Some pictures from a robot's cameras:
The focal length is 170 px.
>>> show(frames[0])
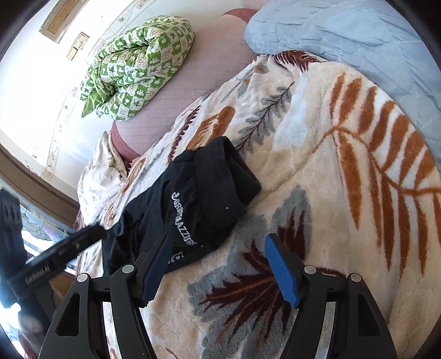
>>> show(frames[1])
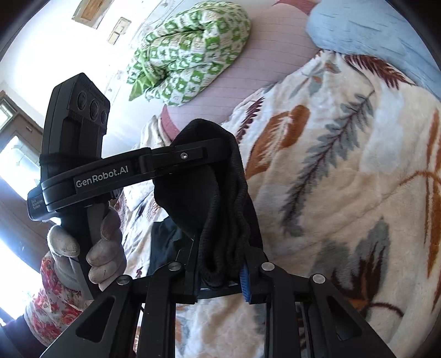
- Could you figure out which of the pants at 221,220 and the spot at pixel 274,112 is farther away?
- The spot at pixel 274,112.
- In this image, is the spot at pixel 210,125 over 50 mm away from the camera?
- Yep.
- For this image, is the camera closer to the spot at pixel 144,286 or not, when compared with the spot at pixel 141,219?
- Yep.
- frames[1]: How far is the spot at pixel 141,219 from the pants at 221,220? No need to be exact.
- Around 596 mm.
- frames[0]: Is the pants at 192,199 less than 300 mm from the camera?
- Yep.
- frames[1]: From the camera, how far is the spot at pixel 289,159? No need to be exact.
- Around 219 mm.
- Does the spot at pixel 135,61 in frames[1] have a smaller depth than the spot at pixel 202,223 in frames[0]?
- Nope.
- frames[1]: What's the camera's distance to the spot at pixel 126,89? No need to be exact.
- Around 740 mm.
